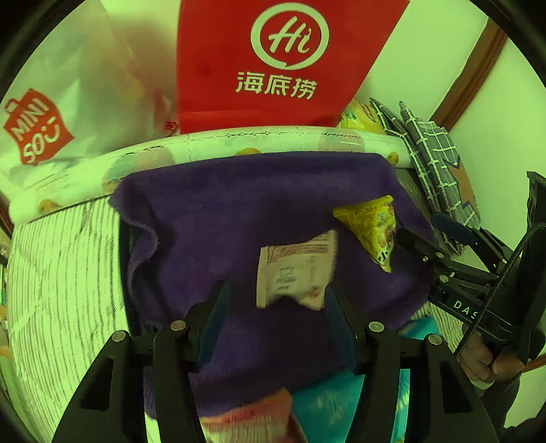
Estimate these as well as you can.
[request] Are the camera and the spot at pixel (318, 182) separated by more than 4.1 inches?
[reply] yes
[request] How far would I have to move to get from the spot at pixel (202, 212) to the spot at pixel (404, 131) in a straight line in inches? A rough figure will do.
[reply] approx. 15 inches
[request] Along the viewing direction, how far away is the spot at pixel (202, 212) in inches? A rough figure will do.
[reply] approx. 8 inches
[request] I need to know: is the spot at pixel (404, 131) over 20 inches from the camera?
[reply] no
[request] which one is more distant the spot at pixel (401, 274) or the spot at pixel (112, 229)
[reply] the spot at pixel (401, 274)
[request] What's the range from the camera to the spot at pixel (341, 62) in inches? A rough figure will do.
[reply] approx. 7 inches
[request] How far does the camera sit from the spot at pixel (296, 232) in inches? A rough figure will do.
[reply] approx. 8 inches
